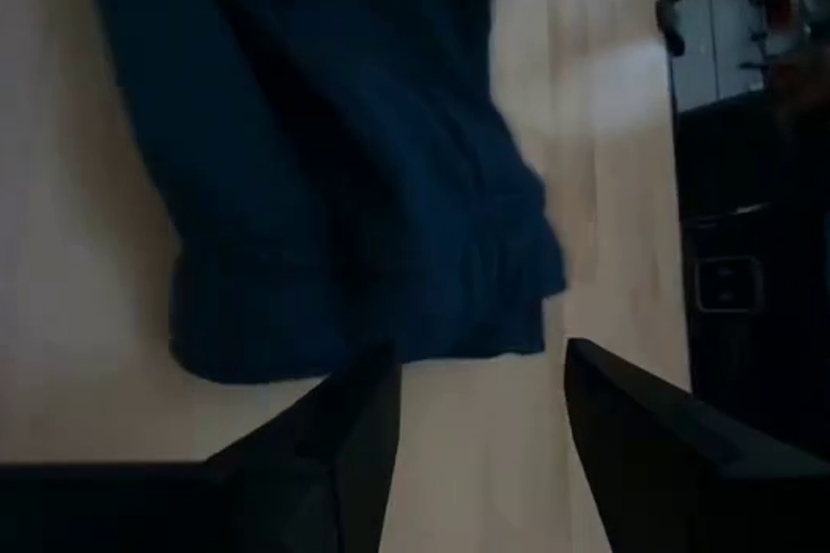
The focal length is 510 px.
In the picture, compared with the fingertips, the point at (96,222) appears higher.
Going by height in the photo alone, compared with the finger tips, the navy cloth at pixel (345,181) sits higher.
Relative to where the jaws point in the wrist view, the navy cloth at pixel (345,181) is 3 centimetres up.
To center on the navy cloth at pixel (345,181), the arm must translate left.
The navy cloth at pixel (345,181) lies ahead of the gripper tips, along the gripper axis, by 7 centimetres.
